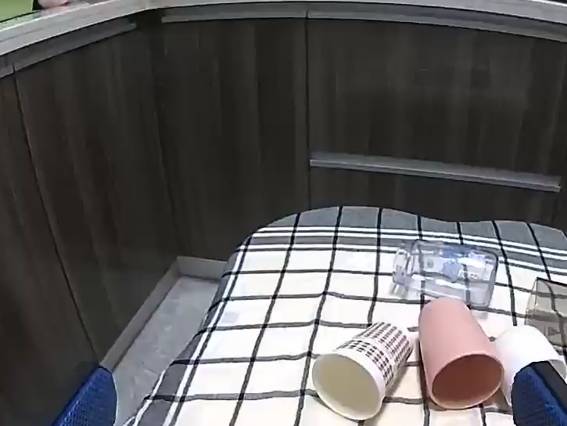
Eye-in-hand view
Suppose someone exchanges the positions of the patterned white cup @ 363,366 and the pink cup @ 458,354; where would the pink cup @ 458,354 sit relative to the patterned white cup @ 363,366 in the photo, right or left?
left

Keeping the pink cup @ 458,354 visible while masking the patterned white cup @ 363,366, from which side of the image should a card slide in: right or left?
left

